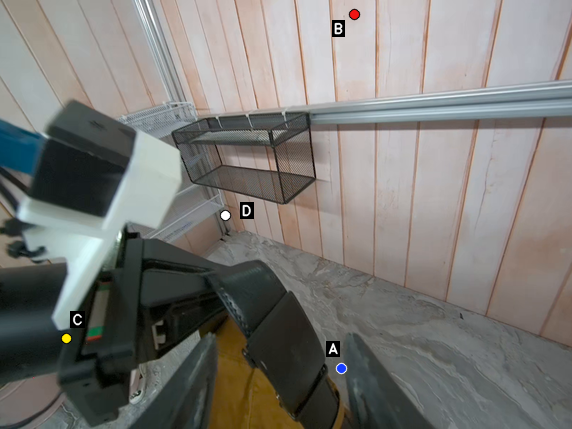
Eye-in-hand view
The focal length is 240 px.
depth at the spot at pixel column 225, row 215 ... 91.1 centimetres.
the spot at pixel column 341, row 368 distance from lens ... 44.1 centimetres.
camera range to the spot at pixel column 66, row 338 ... 11.3 centimetres.
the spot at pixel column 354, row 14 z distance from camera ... 37.4 centimetres.
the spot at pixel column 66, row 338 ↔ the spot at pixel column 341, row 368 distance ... 43.8 centimetres.
